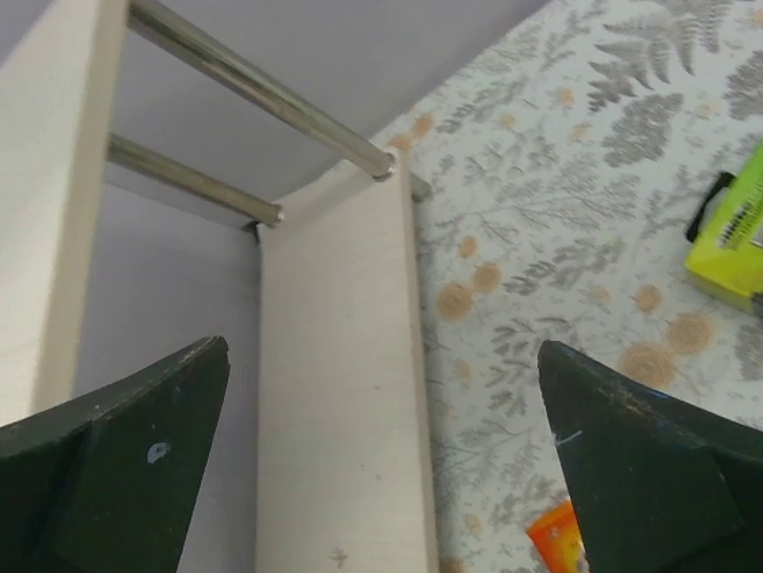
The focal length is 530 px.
Quick one, camera's view: which side of the orange packet at (x=555, y=535) is farther from the gripper, left or right?
=> right
A hand reaching in from which edge of the photo is less likely to knock the floral cloth at (x=570, y=151), right or left?
=> left
